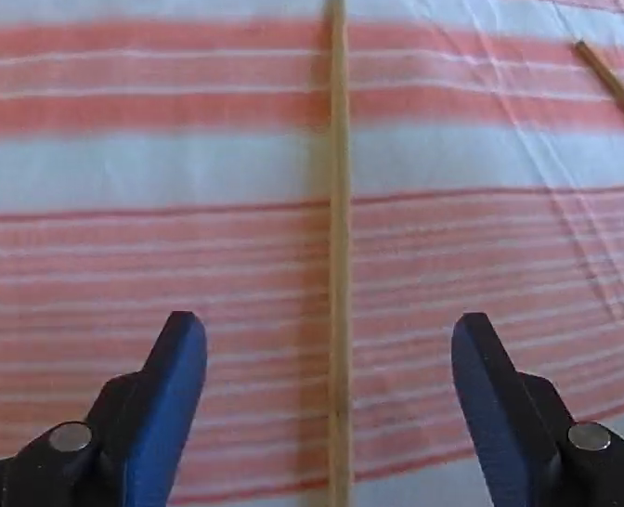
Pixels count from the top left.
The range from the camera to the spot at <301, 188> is 0.174 m.
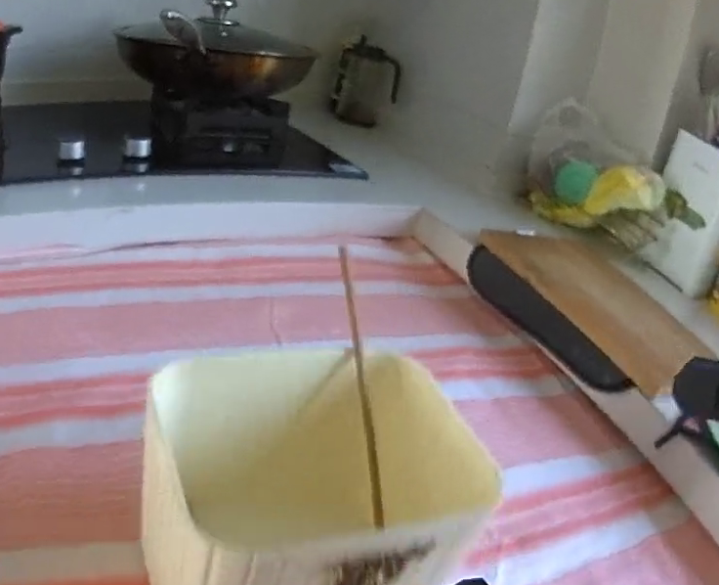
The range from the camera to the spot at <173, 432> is 0.306 m.
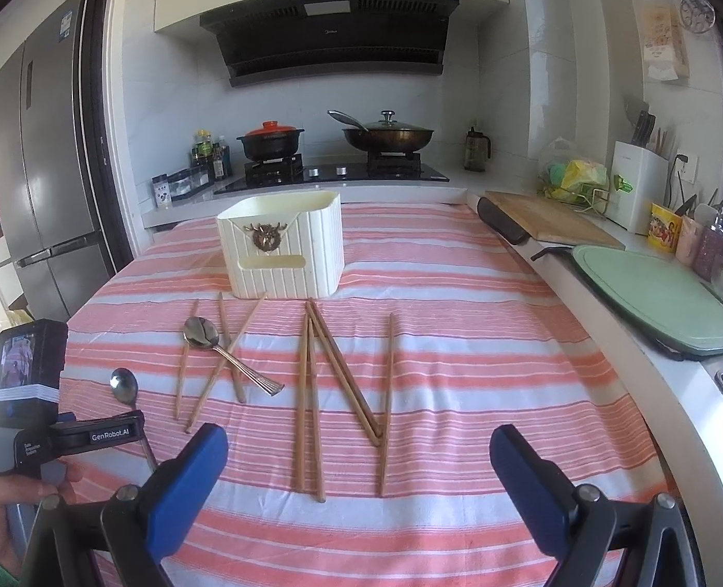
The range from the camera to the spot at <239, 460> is 0.216 m.
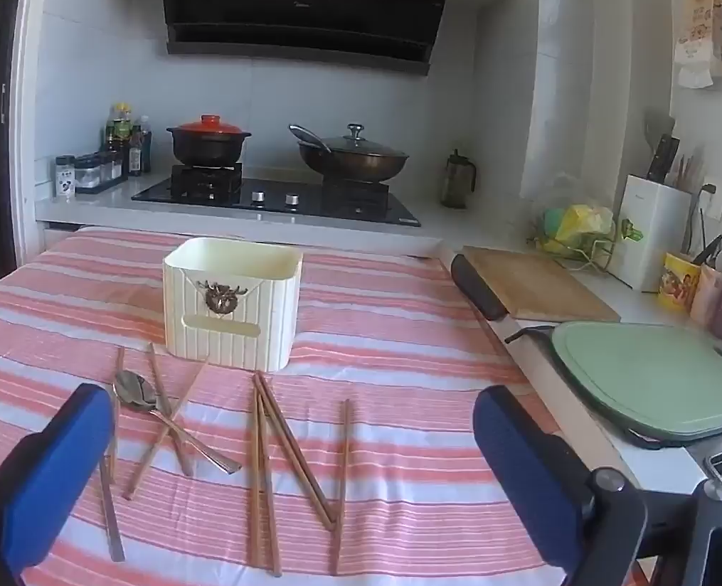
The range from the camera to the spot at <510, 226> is 1.125 m.
